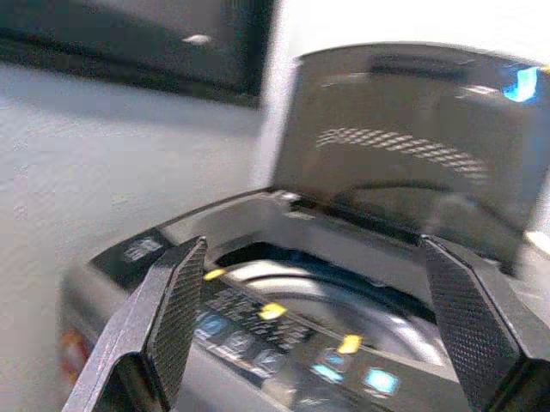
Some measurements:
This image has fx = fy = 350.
is the point at (180, 327) more distant from the lens than the point at (135, 71) Nope
is the point at (136, 307) more distant from the lens than the point at (22, 306) Nope
is the point at (29, 216) more distant from the lens than the point at (104, 312) Yep
Using depth, how far is the point at (22, 306) from the point at (135, 71)? In millimeters, please. No need to be exact. Reply in plain English. Roughly 381 millimetres.
